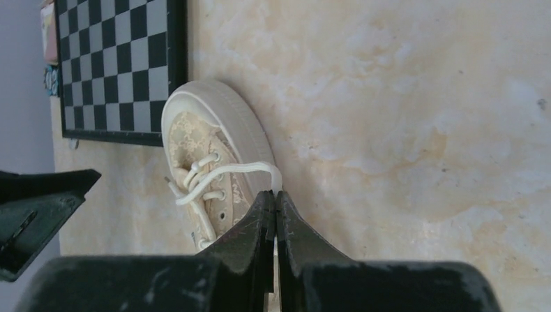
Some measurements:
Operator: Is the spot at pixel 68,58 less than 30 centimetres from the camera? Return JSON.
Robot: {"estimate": false}
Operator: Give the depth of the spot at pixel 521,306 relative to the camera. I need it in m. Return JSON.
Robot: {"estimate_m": 0.170}
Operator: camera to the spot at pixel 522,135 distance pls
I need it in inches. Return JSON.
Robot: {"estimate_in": 6.4}
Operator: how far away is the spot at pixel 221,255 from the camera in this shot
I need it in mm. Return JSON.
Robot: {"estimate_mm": 74}
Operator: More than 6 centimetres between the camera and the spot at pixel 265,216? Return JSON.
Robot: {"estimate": true}
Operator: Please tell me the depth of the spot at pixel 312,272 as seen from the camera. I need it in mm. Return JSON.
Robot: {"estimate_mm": 33}
